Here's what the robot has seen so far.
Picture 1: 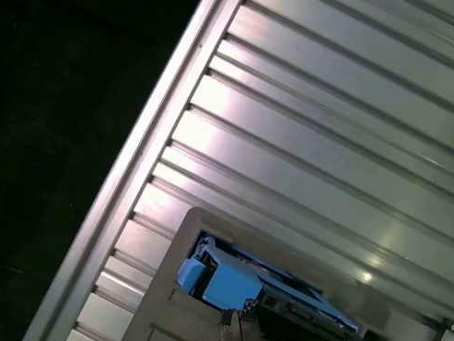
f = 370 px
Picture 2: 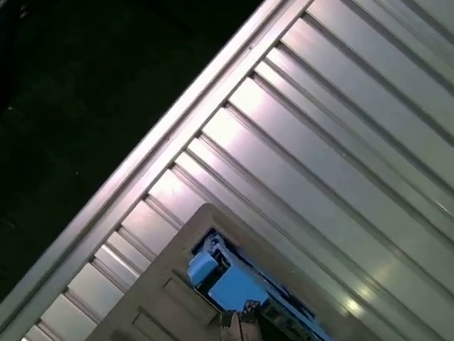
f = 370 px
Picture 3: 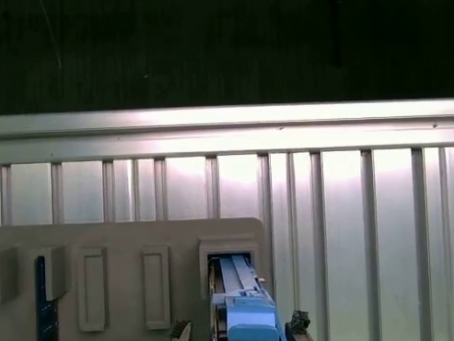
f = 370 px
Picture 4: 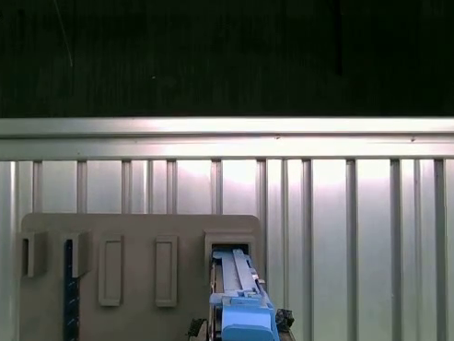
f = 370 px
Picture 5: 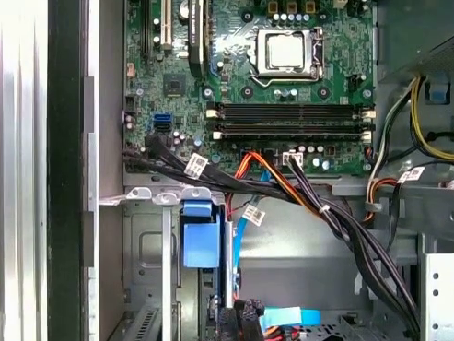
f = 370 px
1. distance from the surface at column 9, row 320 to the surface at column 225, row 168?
27.4 cm
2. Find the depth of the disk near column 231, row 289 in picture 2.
19.4 cm
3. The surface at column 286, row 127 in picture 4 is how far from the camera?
32.6 cm
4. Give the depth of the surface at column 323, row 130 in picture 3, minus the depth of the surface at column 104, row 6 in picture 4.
-85.1 cm
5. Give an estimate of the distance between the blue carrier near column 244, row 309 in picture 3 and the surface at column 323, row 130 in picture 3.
18.5 cm
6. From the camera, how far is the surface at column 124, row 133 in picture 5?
35.2 cm
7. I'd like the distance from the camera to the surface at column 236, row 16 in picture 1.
36.4 cm
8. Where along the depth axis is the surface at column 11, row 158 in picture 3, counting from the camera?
27.3 cm
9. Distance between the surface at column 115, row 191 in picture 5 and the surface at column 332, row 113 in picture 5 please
21.7 cm
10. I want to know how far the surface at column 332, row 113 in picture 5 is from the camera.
35.4 cm
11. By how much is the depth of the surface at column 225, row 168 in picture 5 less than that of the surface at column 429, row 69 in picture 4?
81.1 cm
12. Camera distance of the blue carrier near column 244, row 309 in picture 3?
13.1 cm
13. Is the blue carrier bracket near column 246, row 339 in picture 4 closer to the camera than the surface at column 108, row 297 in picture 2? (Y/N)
Y
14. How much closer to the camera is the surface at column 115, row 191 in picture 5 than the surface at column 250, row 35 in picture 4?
82.5 cm
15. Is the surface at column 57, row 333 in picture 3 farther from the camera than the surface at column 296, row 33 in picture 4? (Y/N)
N
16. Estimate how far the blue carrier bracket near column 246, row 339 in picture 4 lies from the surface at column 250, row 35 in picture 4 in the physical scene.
113.3 cm
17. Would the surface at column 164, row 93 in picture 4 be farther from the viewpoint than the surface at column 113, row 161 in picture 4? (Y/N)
Y
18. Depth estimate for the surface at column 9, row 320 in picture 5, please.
36.3 cm
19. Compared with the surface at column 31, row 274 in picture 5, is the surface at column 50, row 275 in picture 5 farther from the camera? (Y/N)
N
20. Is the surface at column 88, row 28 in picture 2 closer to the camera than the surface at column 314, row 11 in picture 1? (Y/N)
N
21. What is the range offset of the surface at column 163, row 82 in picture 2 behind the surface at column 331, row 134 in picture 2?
81.8 cm
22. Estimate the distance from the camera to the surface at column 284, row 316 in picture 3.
27.2 cm
